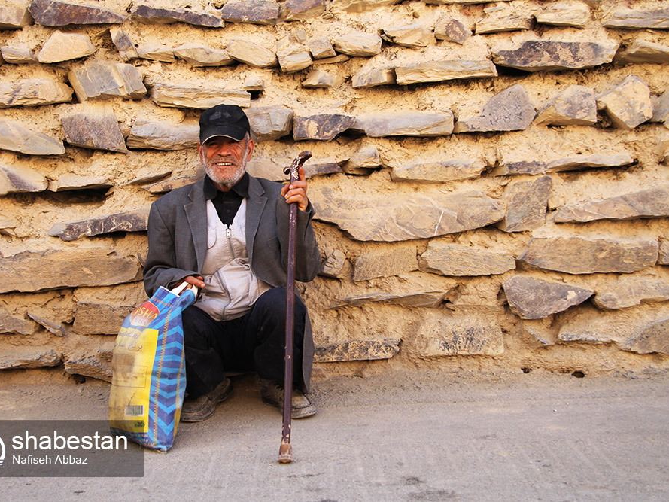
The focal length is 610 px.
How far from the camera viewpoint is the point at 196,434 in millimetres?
2526

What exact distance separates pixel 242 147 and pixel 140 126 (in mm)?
613

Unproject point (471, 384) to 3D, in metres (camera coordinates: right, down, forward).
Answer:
(0.66, 0.65, 2.96)

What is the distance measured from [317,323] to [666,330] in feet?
5.56

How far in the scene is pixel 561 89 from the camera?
3097 mm

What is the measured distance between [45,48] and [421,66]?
1.85 m

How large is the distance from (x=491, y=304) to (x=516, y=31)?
54.1 inches

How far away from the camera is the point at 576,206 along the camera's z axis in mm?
2992

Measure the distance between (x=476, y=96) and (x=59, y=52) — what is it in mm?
2087

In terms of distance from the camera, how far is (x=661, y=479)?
1.95 meters

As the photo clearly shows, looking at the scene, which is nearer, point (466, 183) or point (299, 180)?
point (299, 180)

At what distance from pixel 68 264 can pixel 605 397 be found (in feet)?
8.55

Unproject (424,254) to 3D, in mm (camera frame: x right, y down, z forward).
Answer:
(447, 19, 3031)

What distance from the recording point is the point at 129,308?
3.00 metres

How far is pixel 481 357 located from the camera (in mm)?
3035

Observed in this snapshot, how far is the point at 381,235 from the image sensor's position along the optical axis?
302 centimetres

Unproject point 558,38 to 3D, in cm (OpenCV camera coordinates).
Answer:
(112, -106, 306)

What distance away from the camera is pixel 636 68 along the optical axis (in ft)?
10.2

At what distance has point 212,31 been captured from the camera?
123 inches
